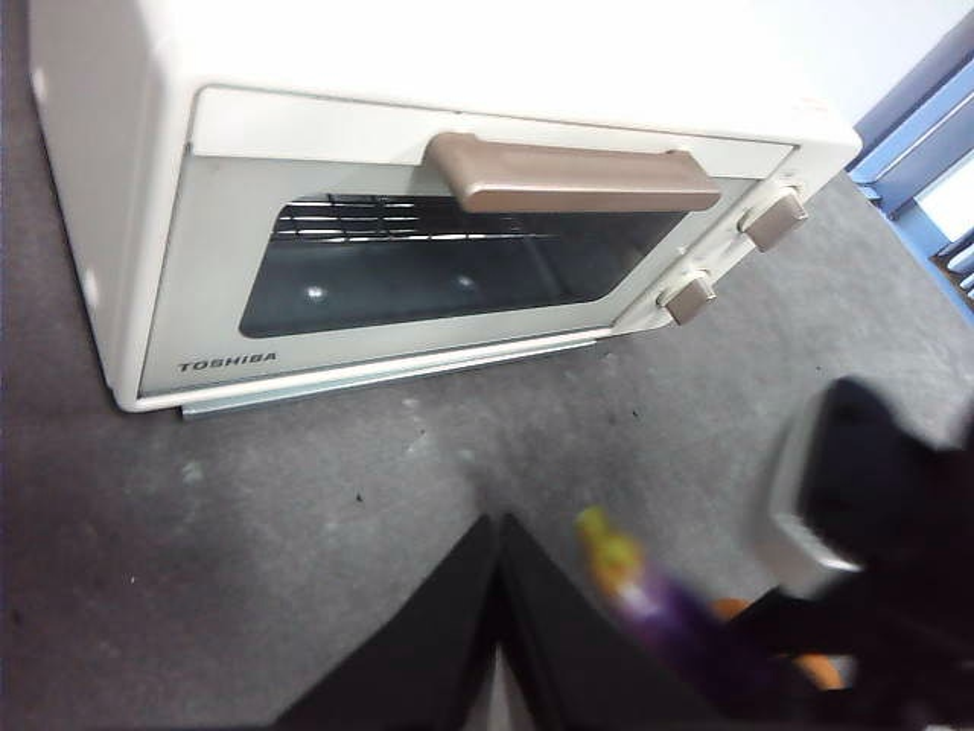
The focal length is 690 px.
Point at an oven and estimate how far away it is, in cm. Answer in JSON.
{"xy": [152, 183], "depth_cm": 20.5}
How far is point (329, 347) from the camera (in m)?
0.332
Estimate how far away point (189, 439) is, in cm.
33.2
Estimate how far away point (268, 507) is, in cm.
33.2
